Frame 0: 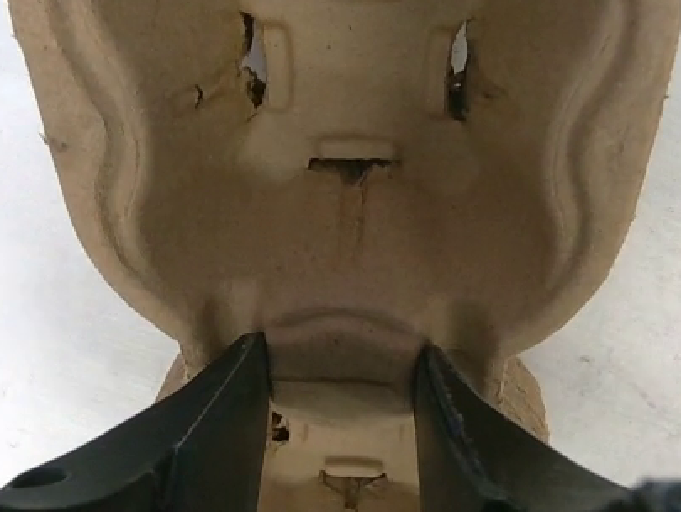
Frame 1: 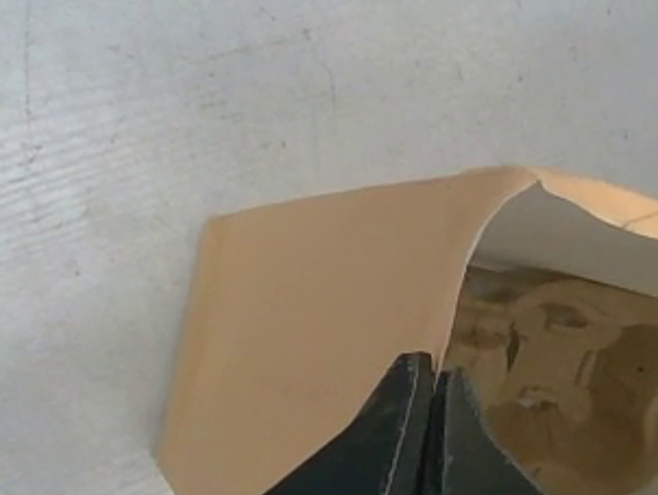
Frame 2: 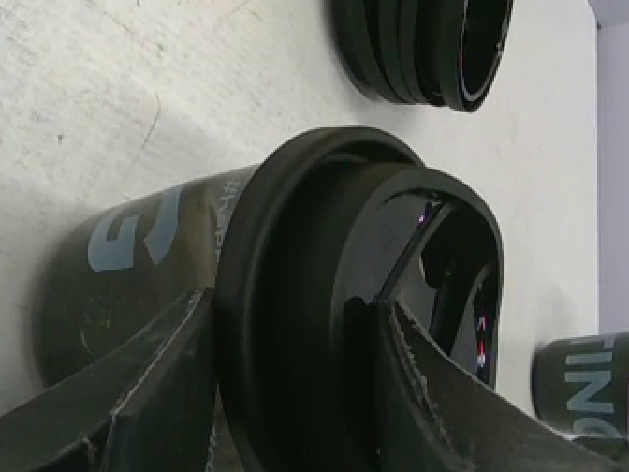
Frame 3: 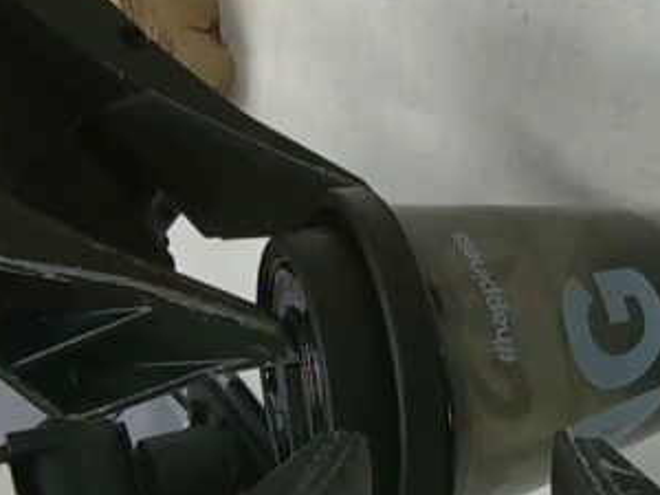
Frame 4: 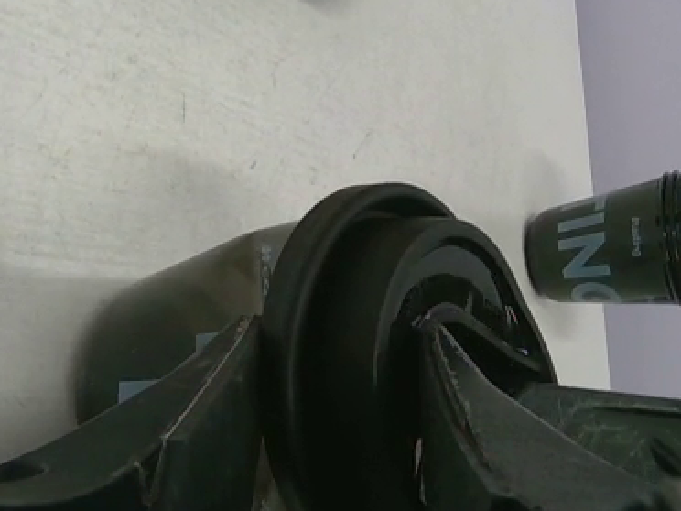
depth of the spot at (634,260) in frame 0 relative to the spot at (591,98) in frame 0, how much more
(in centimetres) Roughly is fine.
The spot at (634,260) in frame 0 is farther by 8 centimeters.
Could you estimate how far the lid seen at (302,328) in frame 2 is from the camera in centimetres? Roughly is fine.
Approximately 13 centimeters.
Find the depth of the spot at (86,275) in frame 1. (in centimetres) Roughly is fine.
It's roughly 38 centimeters from the lens.
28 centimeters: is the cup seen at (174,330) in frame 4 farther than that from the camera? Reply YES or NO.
NO
